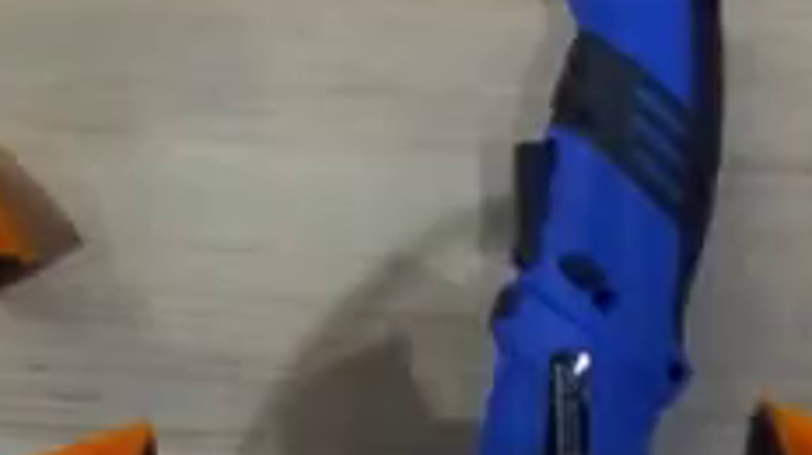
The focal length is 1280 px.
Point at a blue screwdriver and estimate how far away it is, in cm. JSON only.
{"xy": [624, 162], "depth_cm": 33.8}
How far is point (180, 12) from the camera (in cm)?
37.5
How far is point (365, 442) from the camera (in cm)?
38.2
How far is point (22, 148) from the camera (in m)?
0.378
